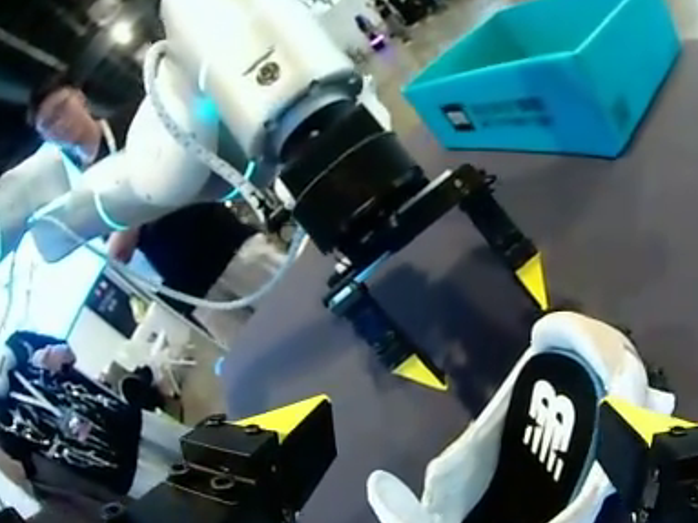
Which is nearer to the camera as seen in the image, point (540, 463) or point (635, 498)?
point (635, 498)

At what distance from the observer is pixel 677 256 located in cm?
23.3

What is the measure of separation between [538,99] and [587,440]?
37.8 cm

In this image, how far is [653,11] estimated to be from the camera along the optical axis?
1.035 feet

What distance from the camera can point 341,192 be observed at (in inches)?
6.73

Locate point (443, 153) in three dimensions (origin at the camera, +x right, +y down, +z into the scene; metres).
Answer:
(0.166, -0.197, 0.664)

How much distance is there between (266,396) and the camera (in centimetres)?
60.1

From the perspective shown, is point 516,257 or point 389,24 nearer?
point 516,257

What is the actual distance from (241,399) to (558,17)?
35.67 inches

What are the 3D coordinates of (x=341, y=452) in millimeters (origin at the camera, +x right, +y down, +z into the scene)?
(-20, 214, 400)

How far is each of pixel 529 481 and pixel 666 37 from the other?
23.36 inches

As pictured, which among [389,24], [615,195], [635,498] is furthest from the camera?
[389,24]

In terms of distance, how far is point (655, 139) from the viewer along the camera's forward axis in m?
0.318

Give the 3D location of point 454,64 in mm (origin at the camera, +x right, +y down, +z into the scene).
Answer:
(176, -371, 633)

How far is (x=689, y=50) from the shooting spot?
0.344m

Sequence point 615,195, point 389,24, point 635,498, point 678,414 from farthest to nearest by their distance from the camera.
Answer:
point 389,24
point 615,195
point 678,414
point 635,498

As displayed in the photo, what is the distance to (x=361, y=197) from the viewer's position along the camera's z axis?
170mm

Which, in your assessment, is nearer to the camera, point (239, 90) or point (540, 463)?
point (540, 463)

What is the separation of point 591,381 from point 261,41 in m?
0.274

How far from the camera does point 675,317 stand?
0.209 meters

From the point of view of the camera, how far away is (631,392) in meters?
0.143

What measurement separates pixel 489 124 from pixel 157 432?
1516mm

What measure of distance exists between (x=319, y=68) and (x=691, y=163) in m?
0.364
